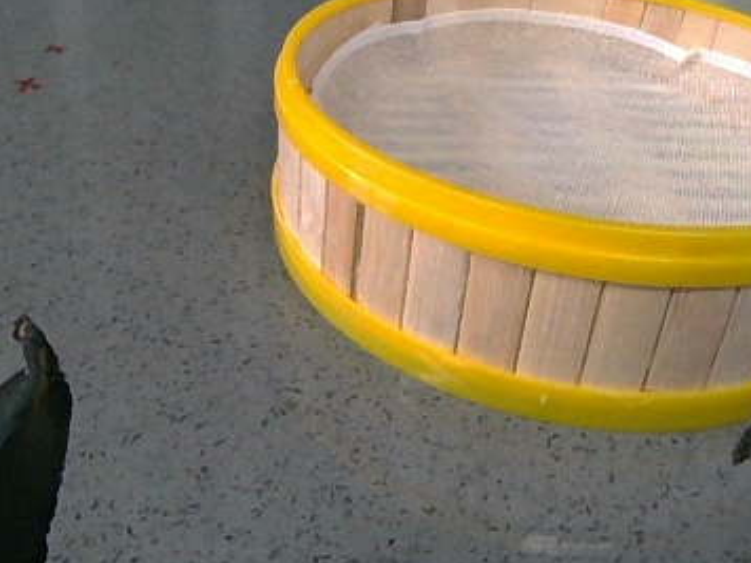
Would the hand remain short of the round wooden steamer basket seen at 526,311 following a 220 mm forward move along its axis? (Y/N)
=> N
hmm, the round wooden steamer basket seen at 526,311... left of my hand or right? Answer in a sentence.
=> In this image, the round wooden steamer basket seen at 526,311 sits on the gripper's right.
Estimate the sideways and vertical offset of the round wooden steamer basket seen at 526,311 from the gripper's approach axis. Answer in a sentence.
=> In the gripper's own frame, pointing the fingers straight at the round wooden steamer basket seen at 526,311 calls for a shift of 42 mm right and 66 mm down.
